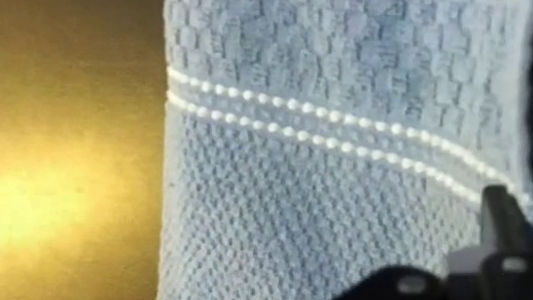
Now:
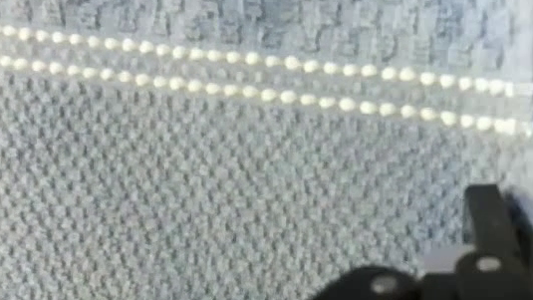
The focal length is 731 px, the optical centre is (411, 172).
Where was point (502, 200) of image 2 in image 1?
moved
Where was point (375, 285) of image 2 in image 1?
on the gripper
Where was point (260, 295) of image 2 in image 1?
out of view
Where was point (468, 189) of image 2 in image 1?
moved
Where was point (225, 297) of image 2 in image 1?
out of view
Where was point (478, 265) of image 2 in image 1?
on the gripper
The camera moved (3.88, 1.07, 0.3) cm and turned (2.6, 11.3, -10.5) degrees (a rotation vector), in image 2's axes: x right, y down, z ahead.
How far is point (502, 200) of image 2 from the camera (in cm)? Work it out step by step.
In image 1: it moved, so can't triangulate
Estimated depth ~ 15.9 cm
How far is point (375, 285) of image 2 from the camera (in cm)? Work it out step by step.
In image 1: it moves with the camera, so can't triangulate
Estimated depth ~ 11.9 cm
